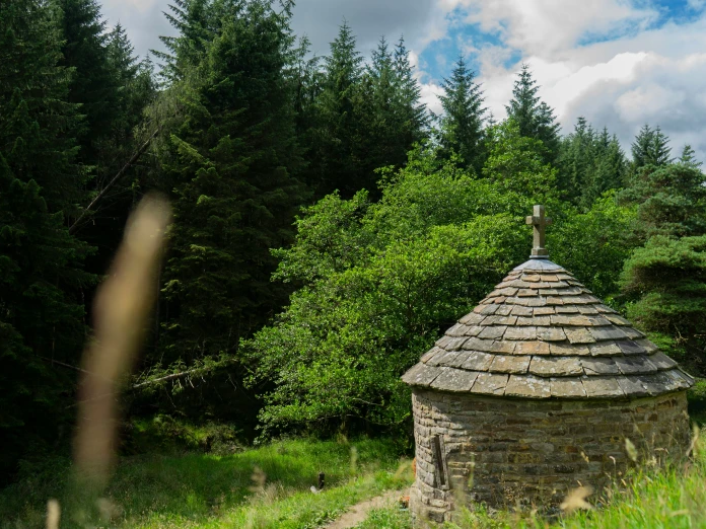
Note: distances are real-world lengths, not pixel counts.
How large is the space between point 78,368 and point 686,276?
16.6 m

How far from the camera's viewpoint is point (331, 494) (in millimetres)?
9983

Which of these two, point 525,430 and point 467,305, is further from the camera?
point 467,305

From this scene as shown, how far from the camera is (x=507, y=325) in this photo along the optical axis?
6463 millimetres

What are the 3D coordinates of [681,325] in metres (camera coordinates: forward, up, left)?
(15.86, -1.79, -9.57)

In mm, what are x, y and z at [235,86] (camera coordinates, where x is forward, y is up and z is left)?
(18259, 5908, 3884)

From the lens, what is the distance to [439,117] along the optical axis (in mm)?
28595

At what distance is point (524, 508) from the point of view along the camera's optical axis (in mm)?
5753

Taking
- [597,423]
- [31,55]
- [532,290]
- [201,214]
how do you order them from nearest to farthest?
1. [597,423]
2. [532,290]
3. [31,55]
4. [201,214]

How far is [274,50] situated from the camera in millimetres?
18820

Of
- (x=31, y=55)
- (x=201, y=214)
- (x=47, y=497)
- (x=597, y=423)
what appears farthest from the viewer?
(x=201, y=214)

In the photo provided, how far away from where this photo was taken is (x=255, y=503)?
35.0 feet

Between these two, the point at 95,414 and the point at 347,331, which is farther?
the point at 95,414

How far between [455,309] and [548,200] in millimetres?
7725

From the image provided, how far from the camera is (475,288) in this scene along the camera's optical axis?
13498 mm

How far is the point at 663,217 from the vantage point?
16665 millimetres

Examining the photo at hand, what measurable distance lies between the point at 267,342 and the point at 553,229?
919 cm

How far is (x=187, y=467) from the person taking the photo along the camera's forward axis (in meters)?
13.1

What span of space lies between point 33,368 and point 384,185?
1173cm

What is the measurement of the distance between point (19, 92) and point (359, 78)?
1760cm

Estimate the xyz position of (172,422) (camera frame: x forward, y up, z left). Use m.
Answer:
(15.97, -4.57, 5.21)

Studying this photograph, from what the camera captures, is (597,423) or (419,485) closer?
(597,423)

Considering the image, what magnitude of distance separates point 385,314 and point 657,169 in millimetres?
10869
